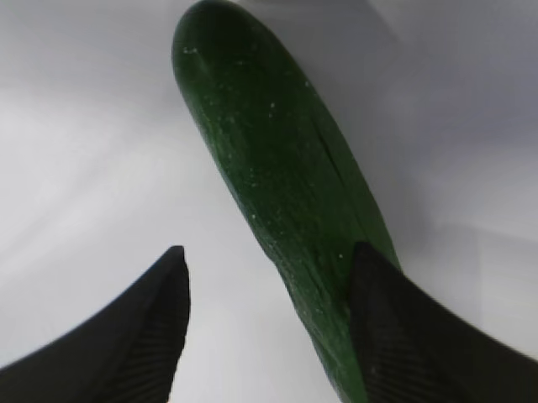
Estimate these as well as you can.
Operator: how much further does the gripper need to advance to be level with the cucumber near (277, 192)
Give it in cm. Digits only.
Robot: 0.6
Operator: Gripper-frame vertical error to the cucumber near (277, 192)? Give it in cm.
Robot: up 2.4
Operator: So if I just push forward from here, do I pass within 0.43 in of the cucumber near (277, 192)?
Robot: No
